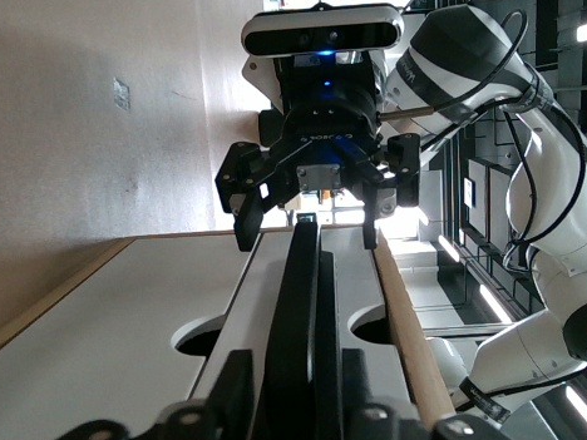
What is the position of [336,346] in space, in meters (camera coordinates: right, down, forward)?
(0.016, 0.045, 0.177)

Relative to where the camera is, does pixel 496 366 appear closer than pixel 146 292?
No

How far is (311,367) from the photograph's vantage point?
151mm

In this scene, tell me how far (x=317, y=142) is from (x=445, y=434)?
0.236 metres

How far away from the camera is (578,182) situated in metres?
0.493

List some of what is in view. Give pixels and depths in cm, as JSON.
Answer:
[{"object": "handle", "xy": [306, 288], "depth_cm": 18.9}]

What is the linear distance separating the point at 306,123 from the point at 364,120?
0.125ft

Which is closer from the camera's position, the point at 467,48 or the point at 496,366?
the point at 467,48

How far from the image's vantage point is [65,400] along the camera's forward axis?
0.649 feet

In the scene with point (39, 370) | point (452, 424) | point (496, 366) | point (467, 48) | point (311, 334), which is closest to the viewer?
point (452, 424)

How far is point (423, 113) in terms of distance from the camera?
460mm

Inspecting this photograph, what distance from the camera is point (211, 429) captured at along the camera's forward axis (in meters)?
0.117

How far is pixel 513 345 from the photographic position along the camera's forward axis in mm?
676

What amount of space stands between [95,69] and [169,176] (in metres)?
0.167

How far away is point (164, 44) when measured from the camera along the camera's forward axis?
1.711 ft

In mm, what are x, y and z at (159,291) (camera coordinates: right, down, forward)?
(-75, 40, 285)

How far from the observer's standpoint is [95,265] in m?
0.339

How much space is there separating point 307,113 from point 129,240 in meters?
0.175
